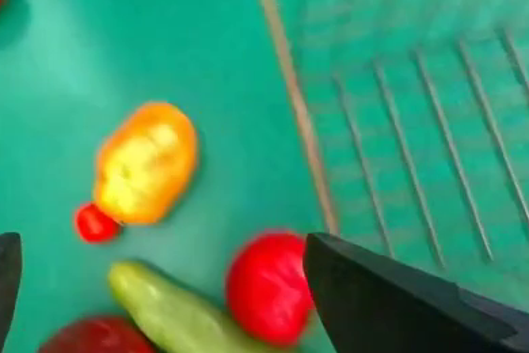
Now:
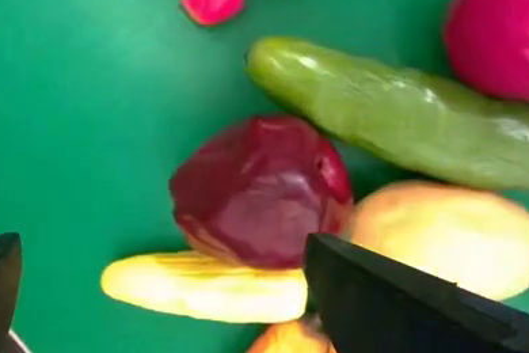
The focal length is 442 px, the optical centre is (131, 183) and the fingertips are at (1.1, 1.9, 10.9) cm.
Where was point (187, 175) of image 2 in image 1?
[47, 348]
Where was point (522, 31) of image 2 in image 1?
[258, 299]
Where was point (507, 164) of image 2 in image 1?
out of view
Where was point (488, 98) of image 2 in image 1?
[251, 335]
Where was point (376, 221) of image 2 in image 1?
out of view
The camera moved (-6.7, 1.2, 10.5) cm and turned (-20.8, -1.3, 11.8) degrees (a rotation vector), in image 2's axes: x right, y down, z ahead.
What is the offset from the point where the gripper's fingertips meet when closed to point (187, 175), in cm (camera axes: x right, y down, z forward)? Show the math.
In image 1: (47, 348)
Lens distortion: small
Corrected for the turn = (47, 348) rotated by (20.8, 1.3, -11.8) degrees = (80, 193)
Shift in x = 80 − 187 = -107 px
Pixels from centre = 80 − 131 = -51 px
Depth = (focal length × move right − pixels from centre × move ahead) / shift = (442 × (-6.7) − (-51) × 10.5) / (-107) = (-2961.4 − (-535.5)) / (-107) = -2425.9 / (-107) = 22.7 cm
Right of the camera = (x − centre x) × depth / focal length = (187 − 131) × 22.7 / 442 = 2.9 cm
Down from the camera = (y − centre y) × depth / focal length = (175 − 183) × 22.7 / 442 = -0.4 cm
Offset = (right, down, depth) − fingertips = (2.9, -0.4, 22.7) − (1.1, 1.9, 10.9) = (1.8, -2.3, 11.8) cm
Would closing now pinch that exact spot? no
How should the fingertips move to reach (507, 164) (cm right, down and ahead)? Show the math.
In image 1: out of view, so can't triangulate
Estimated depth ≈ 19.0 cm
Right of the camera ≈ 16.5 cm
Down from the camera ≈ -0.8 cm
Offset = (right, down, depth) − fingertips = (16.5, -0.8, 19.0) − (1.1, 1.9, 10.9) = (15.4, -2.7, 8.1) cm
Would closing now pinch that exact spot? no
